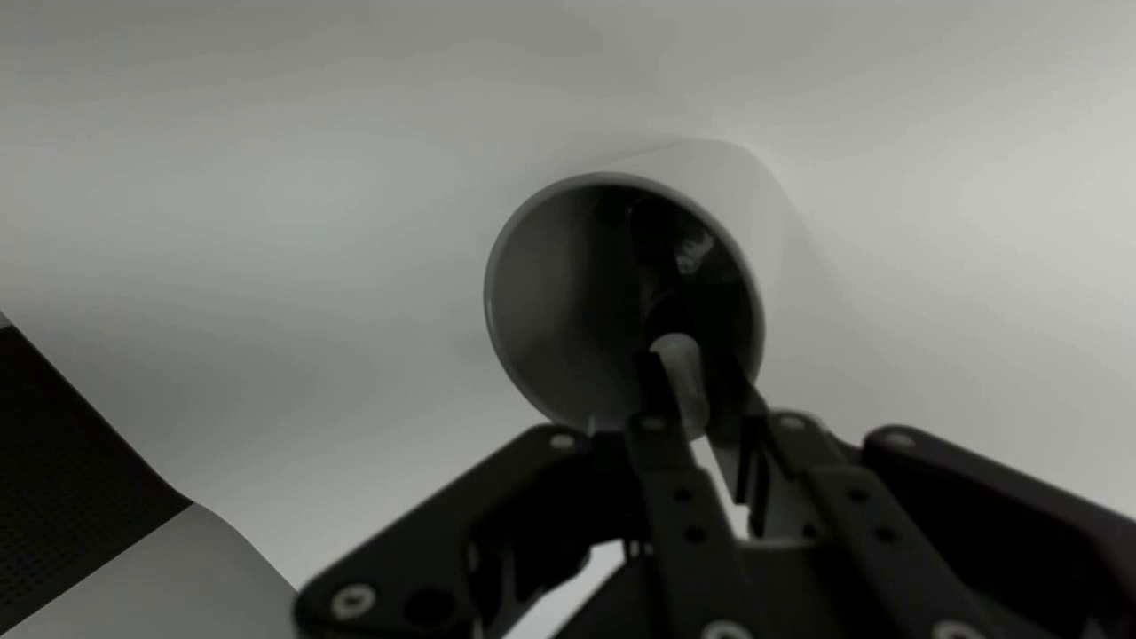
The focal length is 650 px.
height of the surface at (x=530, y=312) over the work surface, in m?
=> It's 0.124 m up.
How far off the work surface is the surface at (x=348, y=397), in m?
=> Its height is 0.000 m.
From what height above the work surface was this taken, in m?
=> The camera is at 0.296 m.
